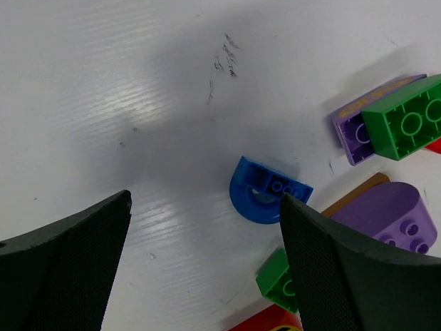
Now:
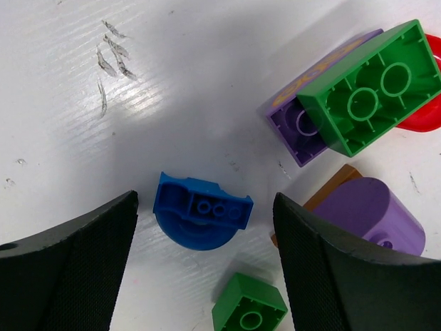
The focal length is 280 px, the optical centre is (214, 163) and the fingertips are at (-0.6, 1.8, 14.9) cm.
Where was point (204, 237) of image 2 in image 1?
[266, 213]
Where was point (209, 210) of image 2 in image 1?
[280, 190]
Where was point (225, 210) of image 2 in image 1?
[292, 191]
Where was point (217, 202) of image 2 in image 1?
[287, 184]
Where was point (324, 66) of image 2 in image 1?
[380, 94]
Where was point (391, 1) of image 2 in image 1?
[430, 55]
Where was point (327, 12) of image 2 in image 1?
[383, 56]
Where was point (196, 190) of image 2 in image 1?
[274, 171]
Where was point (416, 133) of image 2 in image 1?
[436, 155]
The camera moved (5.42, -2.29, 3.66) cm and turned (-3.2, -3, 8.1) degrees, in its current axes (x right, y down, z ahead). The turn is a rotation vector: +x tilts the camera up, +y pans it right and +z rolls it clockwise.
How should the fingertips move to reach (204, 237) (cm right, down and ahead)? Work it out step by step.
In image 1: (266, 213)
Lens distortion: small
Without the rotation = (266, 213) rotated by (3.2, 3, -8.1) degrees = (286, 189)
Parallax in x = 286 - 204 = 82 px
Pixels from centre = 286 - 214 = 72 px
Depth = (focal length * move right - pixels from centre * move ahead) / parallax = (280 * 5.42 - 72 * 3.66) / 82 = (1517.6 - 263.52) / 82 = 1254.08 / 82 = 15.3 cm
Right of the camera = (x - centre x) * depth / focal length = (204 - 214) * 15.3 / 280 = -0.5 cm
Down from the camera = (y - centre y) * depth / focal length = (237 - 163) * 15.3 / 280 = 4.0 cm
Offset = (right, down, depth) - fingertips = (-0.5, 4.0, 15.3) - (-0.6, 1.8, 14.9) = (0.1, 2.2, 0.4) cm
Between the fingers? no
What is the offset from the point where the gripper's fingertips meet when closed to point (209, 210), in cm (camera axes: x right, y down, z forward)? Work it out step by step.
In image 1: (280, 190)
Lens distortion: small
Without the rotation = (280, 190) rotated by (3.2, 3, -8.1) degrees = (298, 164)
Parallax in x = 298 - 209 = 89 px
Pixels from centre = 298 - 214 = 84 px
Depth = (focal length * move right - pixels from centre * move ahead) / parallax = (280 * 5.42 - 84 * 3.66) / 89 = (1517.6 - 307.44) / 89 = 1210.16 / 89 = 13.6 cm
Right of the camera = (x - centre x) * depth / focal length = (209 - 214) * 13.6 / 280 = -0.2 cm
Down from the camera = (y - centre y) * depth / focal length = (210 - 163) * 13.6 / 280 = 2.3 cm
Offset = (right, down, depth) - fingertips = (-0.2, 2.3, 13.6) - (-0.6, 1.8, 14.9) = (0.4, 0.5, -1.3) cm
Between the fingers? yes
